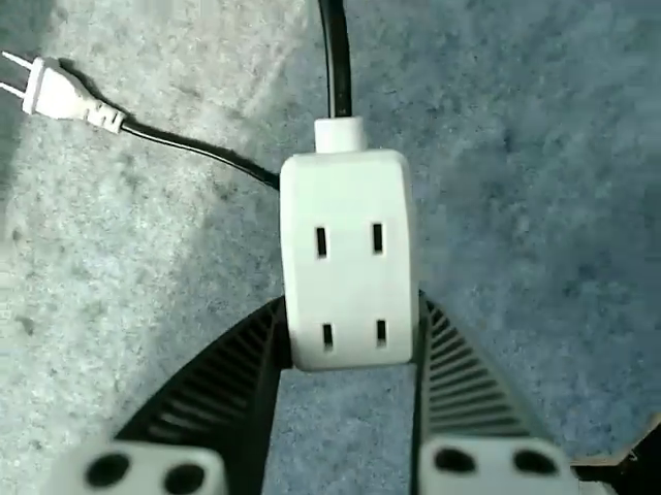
How far apart, point to point, are the plug near (48, 87) and the point at (58, 341)?

Straight line: 138 millimeters.

Where along the depth axis is the point at (150, 67), counting from the camera?

The depth is 196 millimeters.

farther from camera: the white outlet block near (347, 236) or the point at (527, 24)?

The point at (527, 24) lies farther out.

Does the camera see the plug near (48, 87) at a greater distance than the point at (55, 353)?

no

The point at (394, 353): more than 300 millimeters from the lens or not?

no

